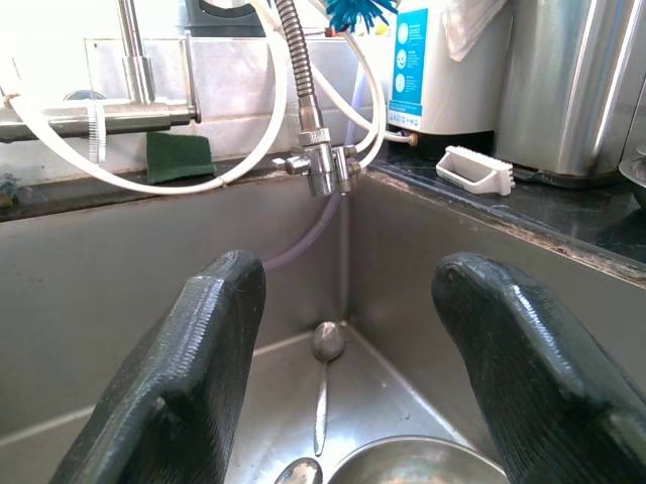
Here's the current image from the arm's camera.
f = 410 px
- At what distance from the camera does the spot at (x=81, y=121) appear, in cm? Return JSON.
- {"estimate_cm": 33.2}
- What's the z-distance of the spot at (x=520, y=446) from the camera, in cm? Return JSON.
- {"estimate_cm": 6.8}
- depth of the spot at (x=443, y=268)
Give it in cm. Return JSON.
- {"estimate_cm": 10.1}
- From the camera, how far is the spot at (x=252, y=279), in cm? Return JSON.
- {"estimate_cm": 9.1}
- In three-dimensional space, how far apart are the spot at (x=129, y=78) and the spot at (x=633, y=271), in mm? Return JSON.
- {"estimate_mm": 393}
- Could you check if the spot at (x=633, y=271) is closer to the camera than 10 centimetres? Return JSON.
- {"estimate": false}
